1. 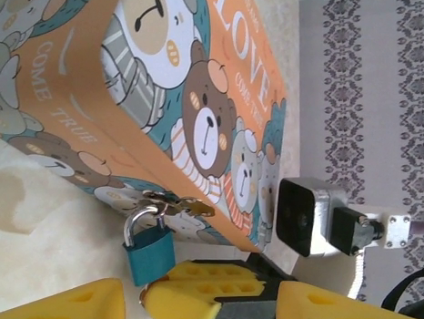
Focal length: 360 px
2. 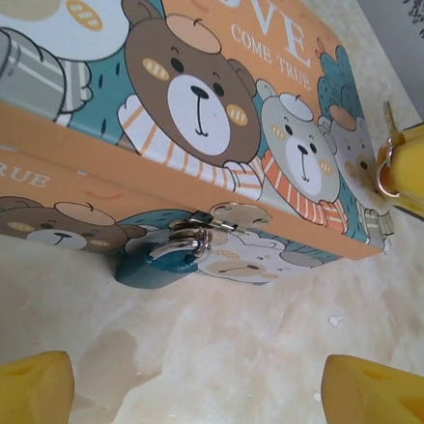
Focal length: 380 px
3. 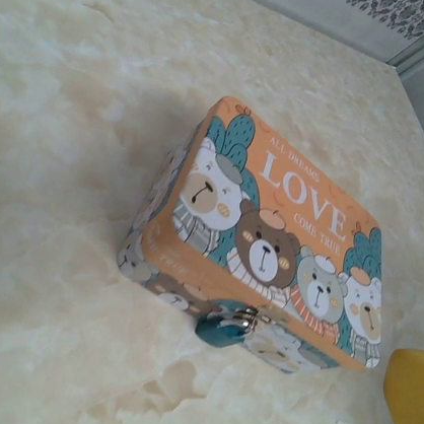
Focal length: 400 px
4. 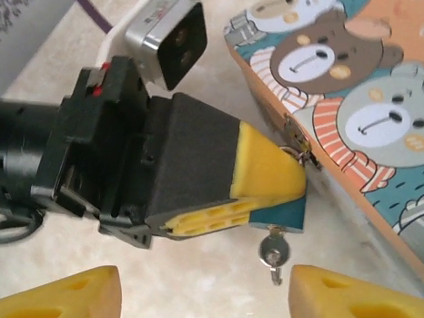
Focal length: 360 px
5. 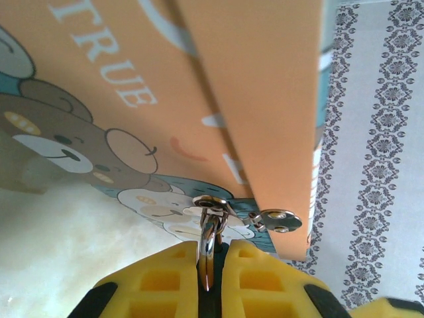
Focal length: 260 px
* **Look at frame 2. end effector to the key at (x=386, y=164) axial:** 7.2cm
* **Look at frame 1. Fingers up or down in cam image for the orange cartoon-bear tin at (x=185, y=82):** Up
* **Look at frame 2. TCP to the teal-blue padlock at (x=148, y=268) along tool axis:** 5.3cm
